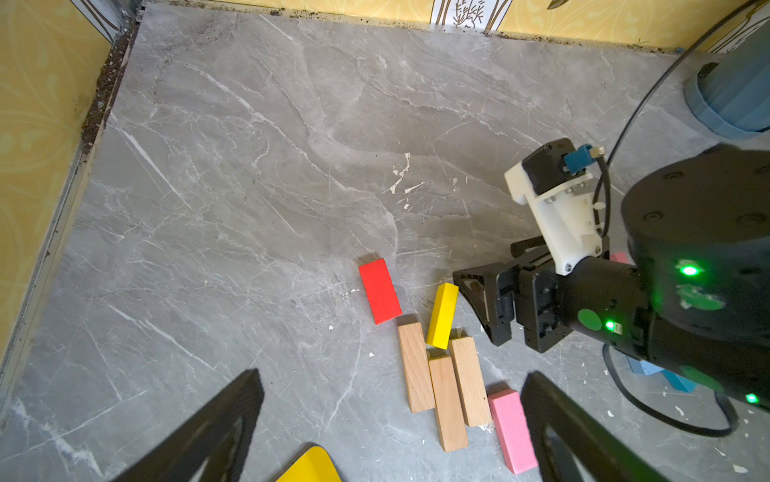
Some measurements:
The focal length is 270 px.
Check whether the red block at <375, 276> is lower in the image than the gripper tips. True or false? false
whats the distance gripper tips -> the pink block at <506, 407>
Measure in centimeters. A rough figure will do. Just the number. 24
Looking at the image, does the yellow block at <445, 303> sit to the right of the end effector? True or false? true
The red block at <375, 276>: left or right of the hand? left
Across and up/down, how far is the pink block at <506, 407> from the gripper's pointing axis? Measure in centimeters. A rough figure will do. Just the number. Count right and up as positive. [12, -18]
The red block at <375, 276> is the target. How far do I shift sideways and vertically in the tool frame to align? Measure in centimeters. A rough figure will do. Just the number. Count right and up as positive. [-1, -8]
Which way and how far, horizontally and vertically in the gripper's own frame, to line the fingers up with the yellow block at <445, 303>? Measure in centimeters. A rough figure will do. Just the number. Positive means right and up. [6, -10]
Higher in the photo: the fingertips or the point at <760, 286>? the point at <760, 286>
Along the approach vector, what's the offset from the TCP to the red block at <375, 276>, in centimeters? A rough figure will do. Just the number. 18
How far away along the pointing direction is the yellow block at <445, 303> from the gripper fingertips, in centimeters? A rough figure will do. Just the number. 16
